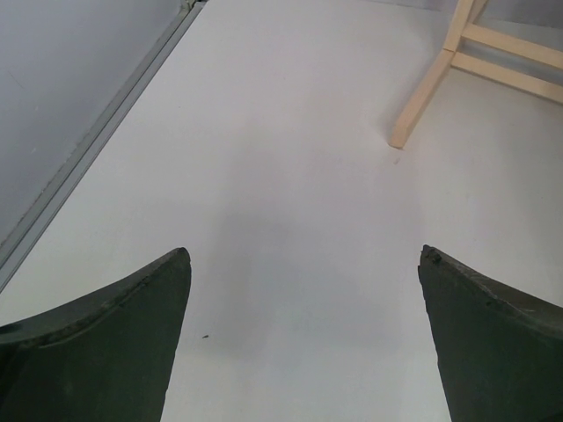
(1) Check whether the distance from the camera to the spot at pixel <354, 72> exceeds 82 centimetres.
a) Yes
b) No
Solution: b
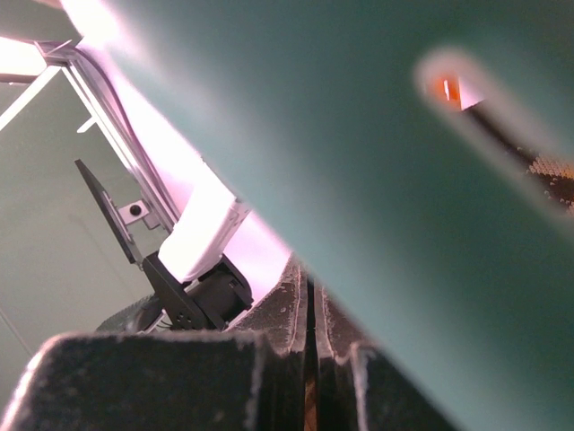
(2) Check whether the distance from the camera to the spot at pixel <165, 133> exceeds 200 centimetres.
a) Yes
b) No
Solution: b
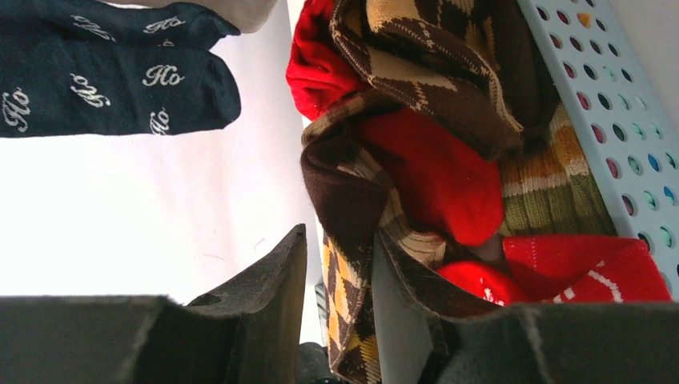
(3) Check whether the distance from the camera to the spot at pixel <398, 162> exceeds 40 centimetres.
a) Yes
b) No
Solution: b
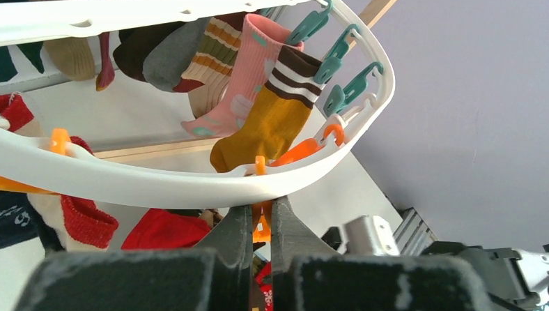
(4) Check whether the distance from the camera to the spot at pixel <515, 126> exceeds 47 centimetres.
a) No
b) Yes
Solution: b
